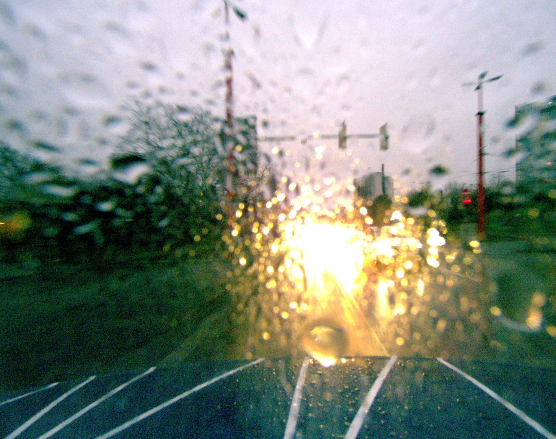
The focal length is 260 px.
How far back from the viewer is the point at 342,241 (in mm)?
21281

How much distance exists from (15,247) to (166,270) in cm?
1320

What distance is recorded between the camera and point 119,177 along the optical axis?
2177 centimetres

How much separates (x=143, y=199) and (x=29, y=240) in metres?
6.93

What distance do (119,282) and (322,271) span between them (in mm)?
6993

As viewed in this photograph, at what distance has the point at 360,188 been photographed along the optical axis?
1660 inches

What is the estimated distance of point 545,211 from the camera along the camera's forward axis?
46.7 m

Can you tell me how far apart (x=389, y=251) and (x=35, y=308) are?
412 inches

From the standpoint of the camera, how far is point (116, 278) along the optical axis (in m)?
10.2

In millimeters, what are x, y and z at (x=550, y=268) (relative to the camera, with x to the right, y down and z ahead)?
(9035, 1620, 7410)

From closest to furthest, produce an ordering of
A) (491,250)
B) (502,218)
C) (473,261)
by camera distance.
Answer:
(473,261) < (491,250) < (502,218)

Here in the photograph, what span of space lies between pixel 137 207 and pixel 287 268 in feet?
53.3

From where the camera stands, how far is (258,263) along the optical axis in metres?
12.4

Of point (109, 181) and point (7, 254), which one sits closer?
point (7, 254)

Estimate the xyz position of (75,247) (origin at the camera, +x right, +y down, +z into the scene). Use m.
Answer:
(-12.86, 1.82, 18.35)

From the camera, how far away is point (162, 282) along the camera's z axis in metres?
8.79

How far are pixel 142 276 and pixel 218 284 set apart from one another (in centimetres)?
400

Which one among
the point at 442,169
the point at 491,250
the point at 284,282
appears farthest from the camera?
the point at 442,169

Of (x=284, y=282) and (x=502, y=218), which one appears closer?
(x=284, y=282)

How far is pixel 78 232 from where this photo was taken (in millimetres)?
19235

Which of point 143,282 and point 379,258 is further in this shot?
point 379,258

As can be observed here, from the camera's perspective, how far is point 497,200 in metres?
55.1

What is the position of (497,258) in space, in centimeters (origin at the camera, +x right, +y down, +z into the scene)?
(951, 169, 997)
